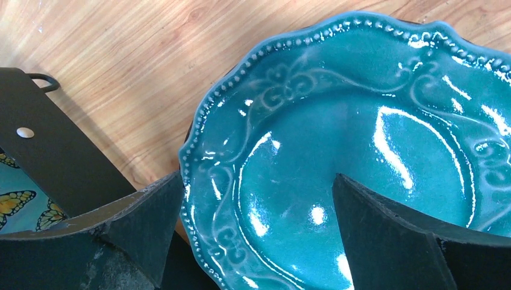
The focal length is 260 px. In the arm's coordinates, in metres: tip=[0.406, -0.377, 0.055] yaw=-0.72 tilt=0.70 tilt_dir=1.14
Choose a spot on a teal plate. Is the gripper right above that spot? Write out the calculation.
Teal plate: pixel (364, 96)
Going straight down, the gripper lands at: (263, 169)
Gap right in the picture ~ 0.055 m
Gap up in the picture ~ 0.047 m
Picture right, in the arm's axes = (cos(yaw), sin(yaw)) = (cos(-0.72), sin(-0.72)) = (0.752, -0.659)
Picture up, in the arm's axes = (-sin(yaw), cos(yaw)) = (0.659, 0.752)
Move = gap right * picture right + gap up * picture up = 0.055 * (0.752, -0.659) + 0.047 * (0.659, 0.752) = (0.072, -0.001) m
Goal = tip + move = (0.406, -0.377) + (0.072, -0.001) = (0.478, -0.378) m
Length of the move = sqrt(0.072**2 + (-0.001)**2) = 0.072 m
Lined up (within 0.02 m)? 0.072 >= 0.02, so no
